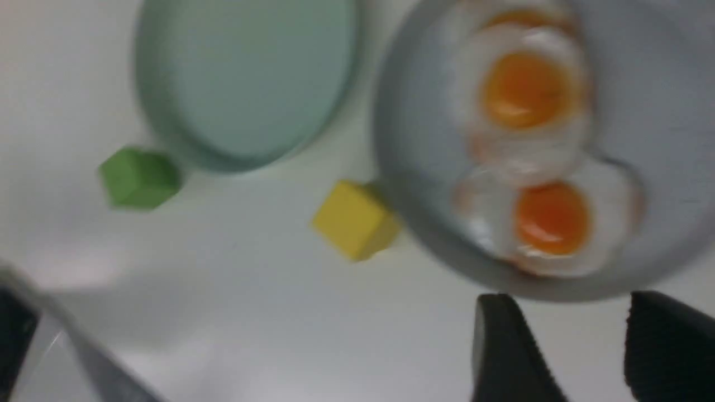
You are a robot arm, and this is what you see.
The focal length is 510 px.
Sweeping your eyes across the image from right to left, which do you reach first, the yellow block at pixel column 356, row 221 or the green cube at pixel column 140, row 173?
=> the yellow block
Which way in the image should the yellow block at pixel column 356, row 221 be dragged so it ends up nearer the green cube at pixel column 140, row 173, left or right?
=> left
